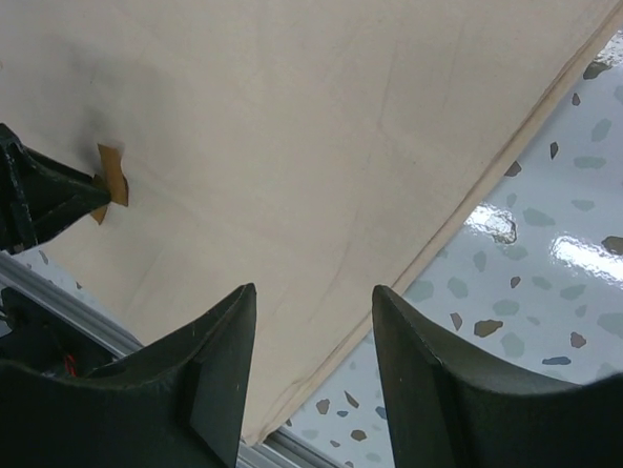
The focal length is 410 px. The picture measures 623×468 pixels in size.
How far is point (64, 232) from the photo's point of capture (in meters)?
0.451

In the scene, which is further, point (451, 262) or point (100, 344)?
point (100, 344)

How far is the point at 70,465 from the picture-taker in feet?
0.147

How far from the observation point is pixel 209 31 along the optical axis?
28.9cm

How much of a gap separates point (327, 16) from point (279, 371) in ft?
0.937

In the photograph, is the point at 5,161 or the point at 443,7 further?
the point at 5,161

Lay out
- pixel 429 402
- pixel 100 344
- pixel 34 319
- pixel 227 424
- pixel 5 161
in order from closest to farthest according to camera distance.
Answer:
pixel 429 402
pixel 227 424
pixel 5 161
pixel 100 344
pixel 34 319

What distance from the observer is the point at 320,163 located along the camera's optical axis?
284mm

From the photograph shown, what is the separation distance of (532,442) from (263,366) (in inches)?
13.99

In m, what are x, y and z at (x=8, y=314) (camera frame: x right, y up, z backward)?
(-0.412, -0.110, -0.560)

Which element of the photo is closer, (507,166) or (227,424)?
(227,424)

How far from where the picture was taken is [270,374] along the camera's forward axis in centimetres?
37.8

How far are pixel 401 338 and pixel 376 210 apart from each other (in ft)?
0.595

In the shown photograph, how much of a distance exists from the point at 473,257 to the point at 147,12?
0.290 meters

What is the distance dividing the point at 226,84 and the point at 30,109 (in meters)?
0.241

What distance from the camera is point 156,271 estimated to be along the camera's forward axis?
0.403 metres

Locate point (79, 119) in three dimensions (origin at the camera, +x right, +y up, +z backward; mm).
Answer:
(-213, 105, -381)

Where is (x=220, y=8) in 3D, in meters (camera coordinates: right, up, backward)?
(-0.061, 0.151, -0.279)

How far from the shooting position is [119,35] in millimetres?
326

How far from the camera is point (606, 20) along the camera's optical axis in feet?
0.620

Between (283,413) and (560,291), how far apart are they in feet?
0.876

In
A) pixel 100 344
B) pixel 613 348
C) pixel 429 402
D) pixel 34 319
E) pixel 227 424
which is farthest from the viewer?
pixel 34 319

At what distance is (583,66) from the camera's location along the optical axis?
0.648 feet
